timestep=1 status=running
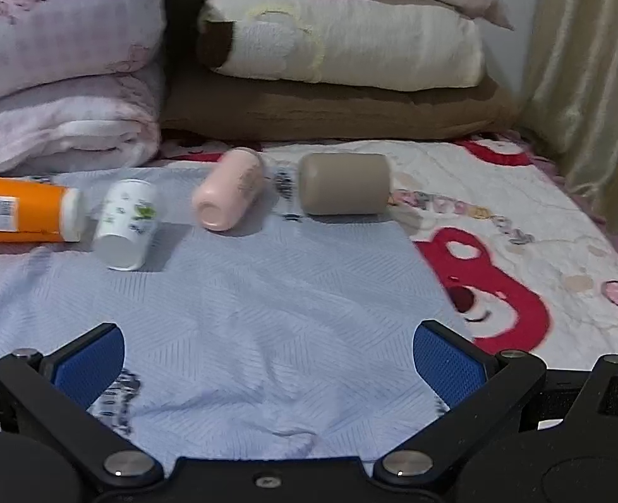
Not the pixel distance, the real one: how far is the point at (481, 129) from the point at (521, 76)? I'd say 66.9 centimetres.
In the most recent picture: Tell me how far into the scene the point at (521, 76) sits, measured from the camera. Maybe 132.0 centimetres.
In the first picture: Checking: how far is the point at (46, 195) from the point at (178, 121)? Roughly 30.8 centimetres.
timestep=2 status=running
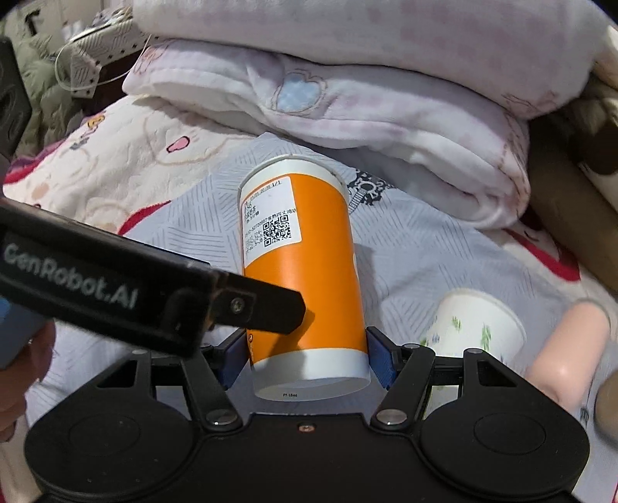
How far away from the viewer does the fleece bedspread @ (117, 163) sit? Estimated at 30.5 centimetres.
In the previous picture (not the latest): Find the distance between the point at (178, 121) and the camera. Roughly 70.7 centimetres from the viewpoint.
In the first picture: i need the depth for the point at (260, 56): Roughly 66.5 centimetres from the viewpoint.
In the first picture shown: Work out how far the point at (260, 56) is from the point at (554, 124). Just about 95.1 centimetres.
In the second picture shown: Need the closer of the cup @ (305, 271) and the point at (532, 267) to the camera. The cup @ (305, 271) sits closer.
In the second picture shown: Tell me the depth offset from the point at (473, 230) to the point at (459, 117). Something like -3.9 centimetres.
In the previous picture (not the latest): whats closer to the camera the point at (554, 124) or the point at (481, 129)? Going with the point at (481, 129).
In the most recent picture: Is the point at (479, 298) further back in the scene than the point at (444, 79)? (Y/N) N
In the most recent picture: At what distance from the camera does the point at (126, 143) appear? I'd say 32.9 centimetres.
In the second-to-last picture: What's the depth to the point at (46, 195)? 44.8 centimetres or so.
